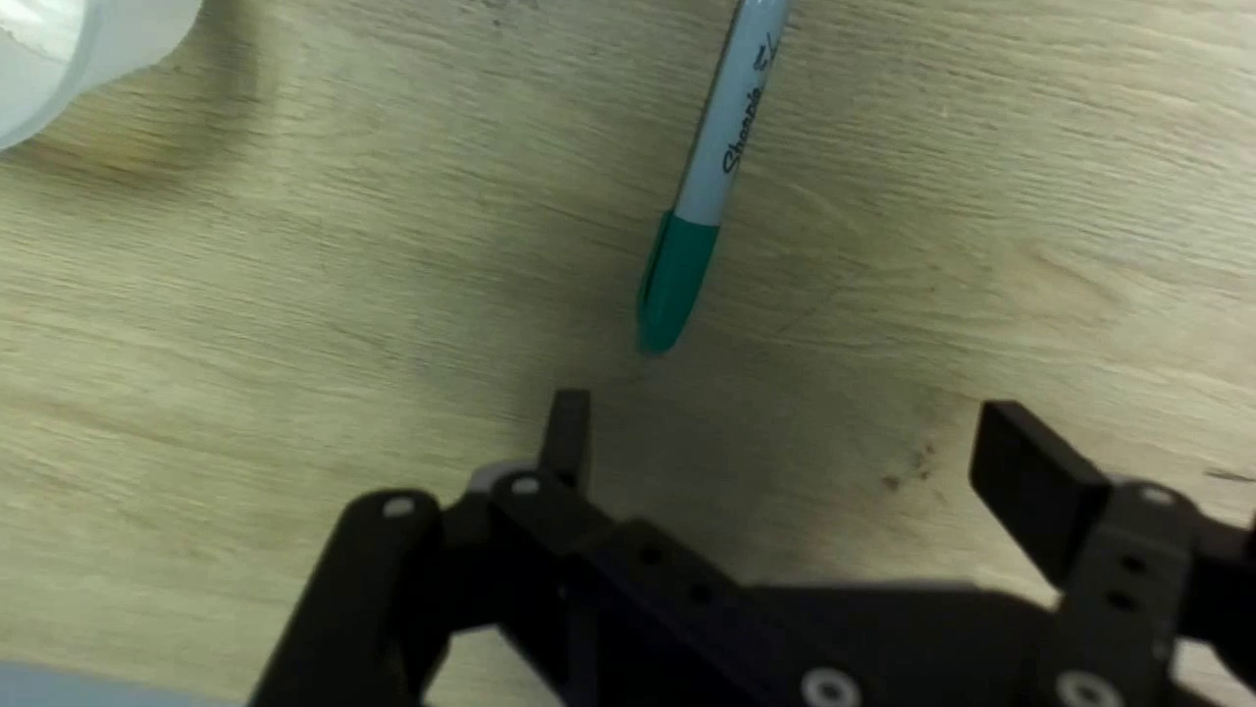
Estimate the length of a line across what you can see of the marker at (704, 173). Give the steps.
True size ~ 1.8 cm
Edges: (684, 167), (732, 183)
Apparent size = sqrt((732 - 684)**2 + (183 - 167)**2) = 51 px
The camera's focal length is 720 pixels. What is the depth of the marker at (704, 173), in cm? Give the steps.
Distance = focal length * true size / apparent size = 720 * 1.8 / 51 = 25.4 cm
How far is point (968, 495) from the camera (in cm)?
33.4
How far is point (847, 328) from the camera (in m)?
0.297
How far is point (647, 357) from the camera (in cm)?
30.0
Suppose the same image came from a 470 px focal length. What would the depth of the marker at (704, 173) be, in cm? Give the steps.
Distance = focal length * true size / apparent size = 470 * 1.8 / 51 = 16.6 cm
